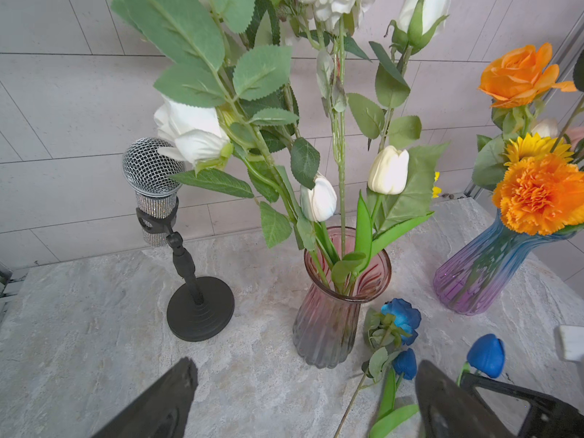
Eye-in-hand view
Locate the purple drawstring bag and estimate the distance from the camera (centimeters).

not in view

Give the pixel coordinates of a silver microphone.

152,171

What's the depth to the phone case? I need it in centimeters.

not found

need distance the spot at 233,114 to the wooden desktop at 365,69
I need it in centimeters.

can't see any wooden desktop

